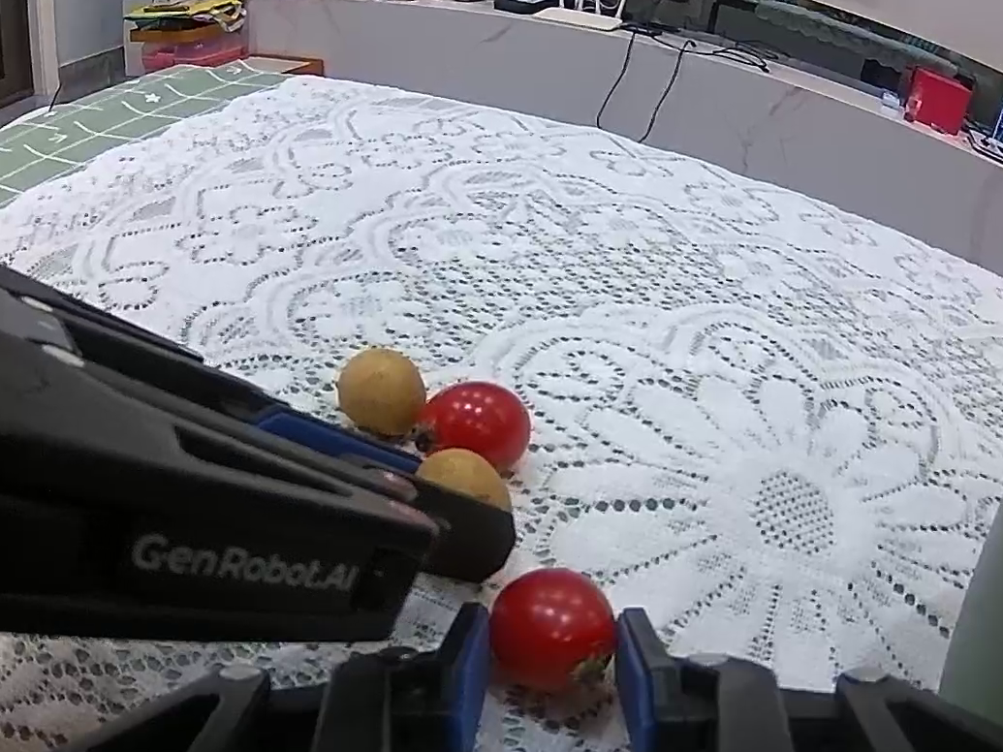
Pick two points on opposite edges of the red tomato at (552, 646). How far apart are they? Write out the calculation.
True span ~ 2.6 cm
Endpoints: (552, 568), (552, 695)
Span in the image = 695 - 568 = 127 px
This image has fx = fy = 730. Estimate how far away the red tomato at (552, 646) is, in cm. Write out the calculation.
Distance from the camera = focal length * true span / span in the image = 730 * 2.6 / 127 = 14.9 cm
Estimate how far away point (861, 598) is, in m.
0.199
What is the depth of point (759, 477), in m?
0.231
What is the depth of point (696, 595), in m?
0.194
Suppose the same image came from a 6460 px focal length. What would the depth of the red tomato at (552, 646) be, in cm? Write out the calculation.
Distance from the camera = focal length * true span / span in the image = 6460 * 2.6 / 127 = 132.3 cm
